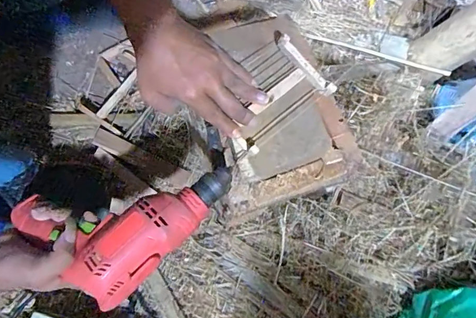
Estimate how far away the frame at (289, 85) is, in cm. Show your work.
Edges: (231, 149), (318, 71)
Real size ~ 14.8 cm
Size in the image = sqrt((318 - 231)**2 + (149 - 71)**2) = 117 px
Focal length ~ 380 px
Distance from the camera = focal length * real size / size in the image = 380 * 14.8 / 117 = 48.1 cm
